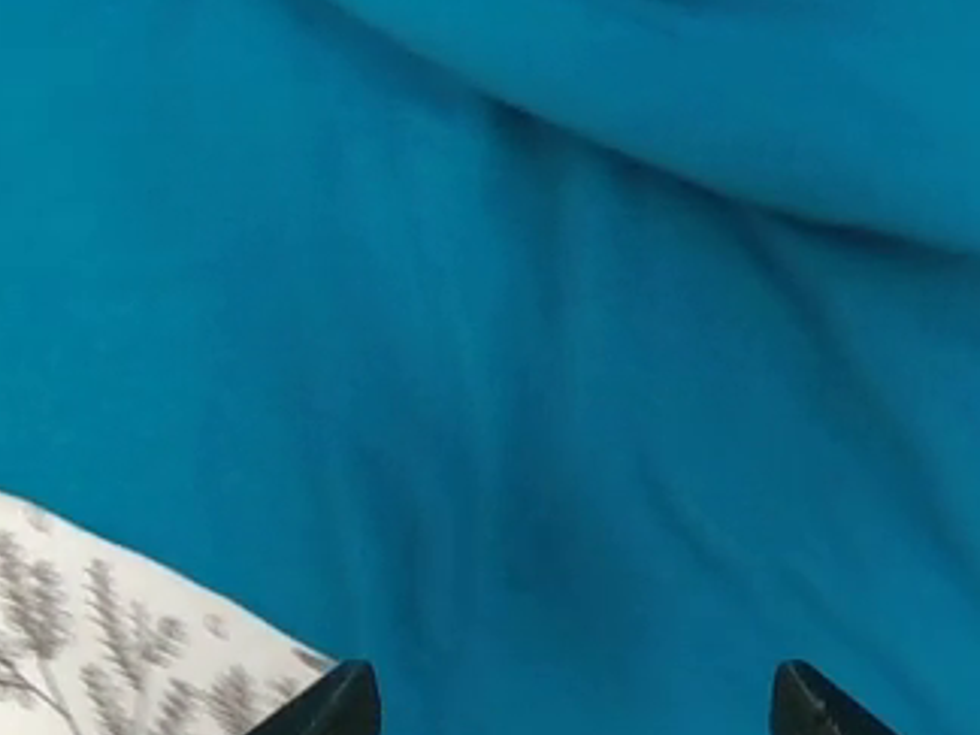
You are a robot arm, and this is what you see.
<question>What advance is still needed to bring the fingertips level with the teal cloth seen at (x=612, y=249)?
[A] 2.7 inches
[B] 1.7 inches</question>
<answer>A</answer>
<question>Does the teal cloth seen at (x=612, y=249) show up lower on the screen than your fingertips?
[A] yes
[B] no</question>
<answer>B</answer>
